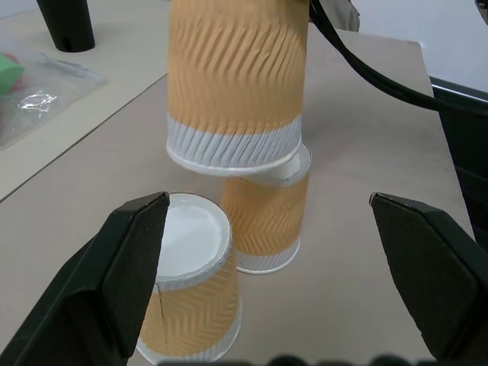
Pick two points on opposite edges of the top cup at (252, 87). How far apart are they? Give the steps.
True span ≈ 6.2 cm
Endpoints: (169, 86), (303, 88)
Span in the image = √((303 - 169)² + (88 - 86)²) = 134 px
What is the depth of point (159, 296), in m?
0.128
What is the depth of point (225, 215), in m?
0.147
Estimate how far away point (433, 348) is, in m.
0.071
